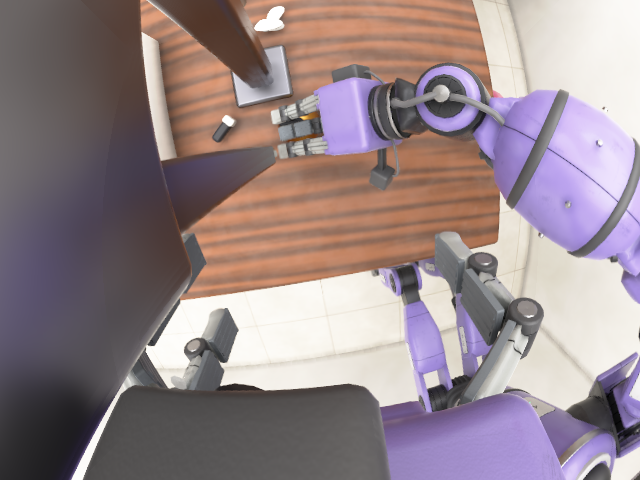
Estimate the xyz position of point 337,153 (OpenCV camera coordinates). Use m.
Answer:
(0.019, -0.094, 0.292)

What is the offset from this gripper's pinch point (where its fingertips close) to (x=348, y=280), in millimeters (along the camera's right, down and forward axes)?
(143, 188, 1236)

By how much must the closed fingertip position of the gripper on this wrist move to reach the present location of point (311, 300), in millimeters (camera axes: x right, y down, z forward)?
(-46, 298, 1266)

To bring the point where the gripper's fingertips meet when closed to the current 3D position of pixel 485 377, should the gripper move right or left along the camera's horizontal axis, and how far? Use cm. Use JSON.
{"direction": "right", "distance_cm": 4.7}

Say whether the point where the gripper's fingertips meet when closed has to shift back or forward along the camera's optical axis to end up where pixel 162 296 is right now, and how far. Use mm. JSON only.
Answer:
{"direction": "back", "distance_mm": 104}

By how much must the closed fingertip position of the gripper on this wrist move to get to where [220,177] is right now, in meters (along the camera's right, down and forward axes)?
(-0.049, -0.046, -0.029)

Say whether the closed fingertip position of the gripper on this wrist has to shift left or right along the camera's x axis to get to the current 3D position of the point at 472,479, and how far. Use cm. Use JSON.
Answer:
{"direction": "right", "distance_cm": 1.9}

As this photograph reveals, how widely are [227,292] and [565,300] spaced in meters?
1.634

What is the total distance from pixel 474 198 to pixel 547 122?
402 mm

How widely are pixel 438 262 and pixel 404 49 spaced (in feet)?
1.458

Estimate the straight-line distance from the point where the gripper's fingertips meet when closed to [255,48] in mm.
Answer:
247

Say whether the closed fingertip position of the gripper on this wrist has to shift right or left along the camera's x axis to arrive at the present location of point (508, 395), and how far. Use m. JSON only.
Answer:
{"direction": "right", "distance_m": 0.031}

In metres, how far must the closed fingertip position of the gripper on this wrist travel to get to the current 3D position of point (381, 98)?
0.190

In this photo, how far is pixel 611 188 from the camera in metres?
0.108

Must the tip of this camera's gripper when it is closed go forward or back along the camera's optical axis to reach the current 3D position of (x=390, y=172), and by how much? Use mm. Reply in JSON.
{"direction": "forward", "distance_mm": 167}

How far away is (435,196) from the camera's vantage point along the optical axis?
498 mm

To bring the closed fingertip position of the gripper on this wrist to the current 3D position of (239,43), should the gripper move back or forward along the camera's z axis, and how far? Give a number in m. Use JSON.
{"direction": "forward", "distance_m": 0.054}

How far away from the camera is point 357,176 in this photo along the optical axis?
479mm

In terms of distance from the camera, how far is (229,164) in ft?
0.465

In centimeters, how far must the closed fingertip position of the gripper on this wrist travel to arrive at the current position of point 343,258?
38.2
